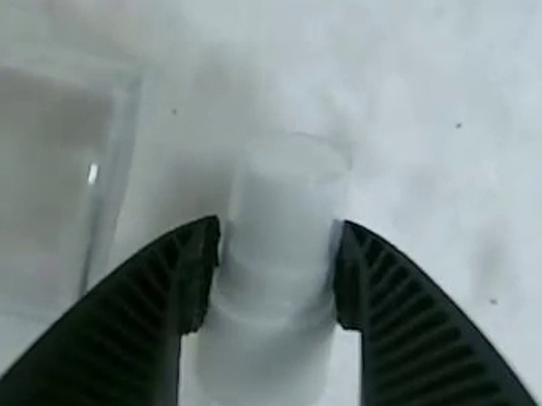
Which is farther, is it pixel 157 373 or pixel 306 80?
pixel 306 80

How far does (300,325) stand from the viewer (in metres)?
0.135

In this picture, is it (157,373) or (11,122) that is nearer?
(157,373)

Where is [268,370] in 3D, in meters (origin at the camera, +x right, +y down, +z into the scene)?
(0.000, 0.032, 0.138)

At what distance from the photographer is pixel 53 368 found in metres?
0.098

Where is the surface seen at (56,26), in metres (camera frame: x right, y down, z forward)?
(-0.042, -0.035, 0.140)

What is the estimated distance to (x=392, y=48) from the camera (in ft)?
0.474

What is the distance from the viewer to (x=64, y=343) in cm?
10.2

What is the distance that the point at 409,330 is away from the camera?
0.104 meters

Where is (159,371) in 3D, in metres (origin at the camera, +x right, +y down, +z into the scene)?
(-0.015, 0.023, 0.099)

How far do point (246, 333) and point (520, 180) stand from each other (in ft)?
0.219

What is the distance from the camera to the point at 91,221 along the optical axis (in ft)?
0.484

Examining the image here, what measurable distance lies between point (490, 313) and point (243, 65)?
3.00 inches

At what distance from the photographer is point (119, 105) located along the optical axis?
143mm

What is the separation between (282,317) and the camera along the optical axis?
0.438ft

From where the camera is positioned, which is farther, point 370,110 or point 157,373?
point 370,110

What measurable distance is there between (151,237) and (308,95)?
0.043 metres

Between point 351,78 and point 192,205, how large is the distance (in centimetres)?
4.2

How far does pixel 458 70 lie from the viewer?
14.6 cm

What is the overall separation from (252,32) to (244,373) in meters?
0.067

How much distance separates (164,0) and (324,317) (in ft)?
0.227
